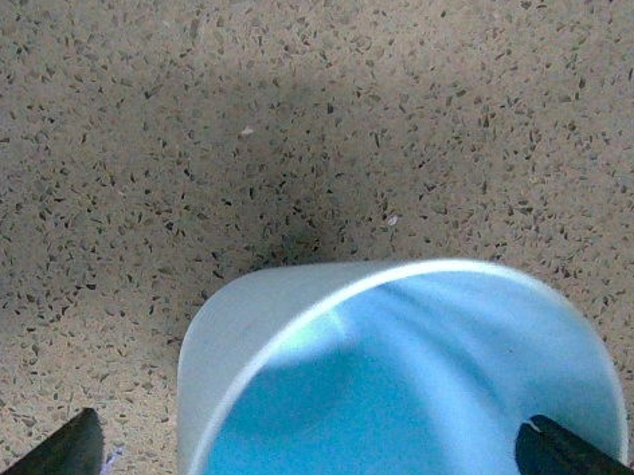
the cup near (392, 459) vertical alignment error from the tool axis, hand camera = 3 cm down
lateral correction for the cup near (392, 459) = 3 cm right
